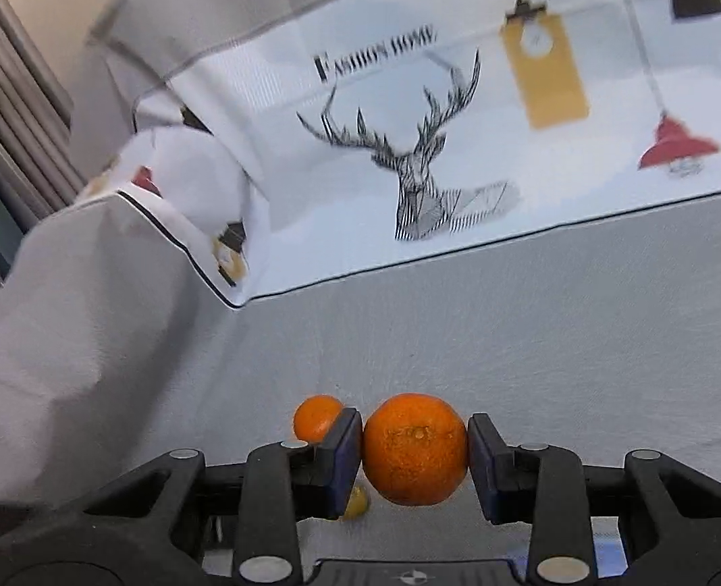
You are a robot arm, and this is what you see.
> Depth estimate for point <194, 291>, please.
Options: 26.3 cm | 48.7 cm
48.7 cm
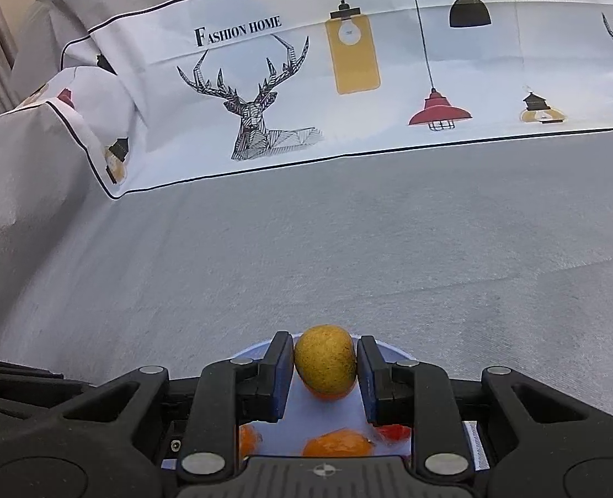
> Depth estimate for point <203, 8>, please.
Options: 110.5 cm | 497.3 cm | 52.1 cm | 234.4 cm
52.1 cm
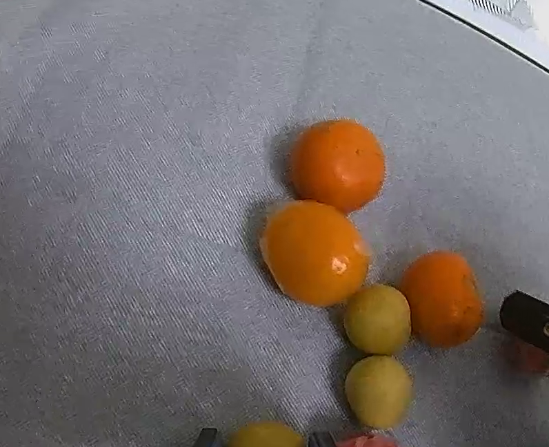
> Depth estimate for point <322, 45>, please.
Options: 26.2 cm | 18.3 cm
26.2 cm
